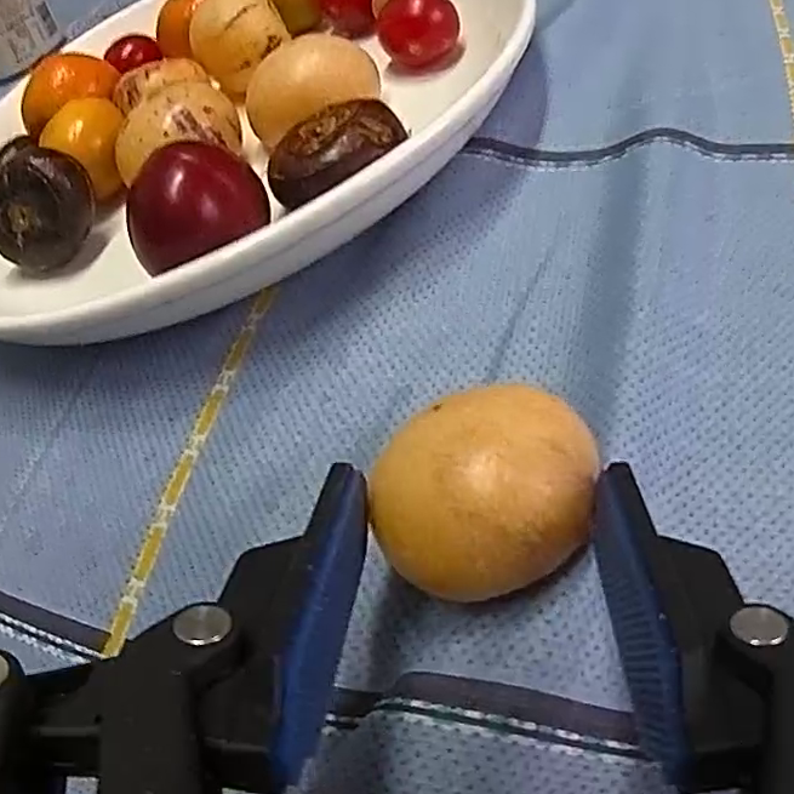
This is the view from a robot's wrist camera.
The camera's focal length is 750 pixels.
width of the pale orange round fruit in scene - 1.6in
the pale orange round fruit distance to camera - 4.3in
